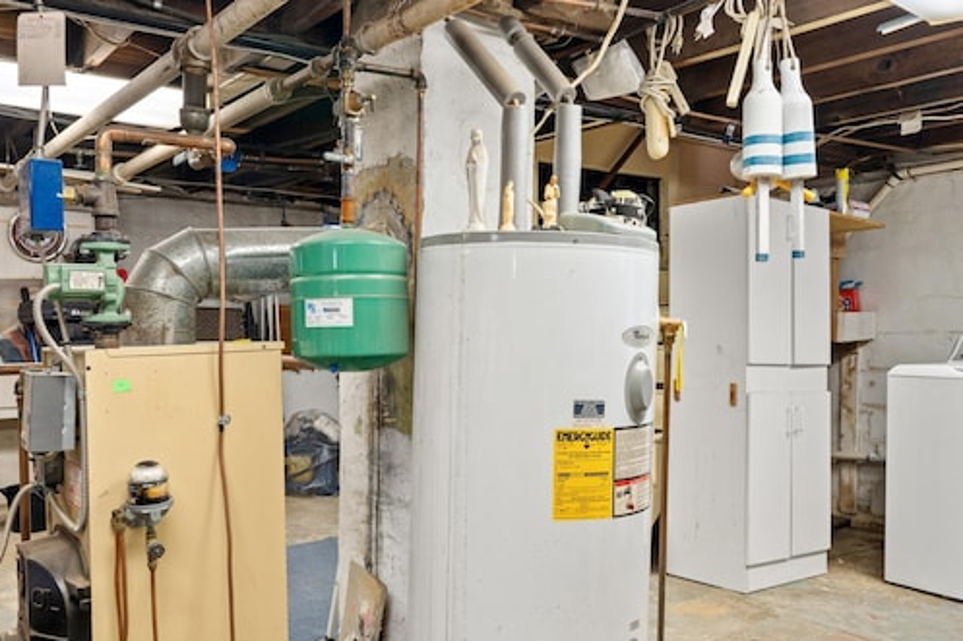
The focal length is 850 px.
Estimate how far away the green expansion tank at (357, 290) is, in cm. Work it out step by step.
Edge pixels: (349, 227), (349, 371)
Actual size ≈ 35.2 cm
Size in the image = 371 − 227 = 144 px
Depth = focal length × actual size ÷ size in the image = 850 × 35.2 ÷ 144 = 207.8 cm
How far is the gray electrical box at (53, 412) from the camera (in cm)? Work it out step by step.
Edge pixels: (48, 369), (50, 453)
Actual size ≈ 19.3 cm
Size in the image = √((50 − 48)² + (453 − 369)²) = 84 px
Depth = focal length × actual size ÷ size in the image = 850 × 19.3 ÷ 84 = 195.3 cm
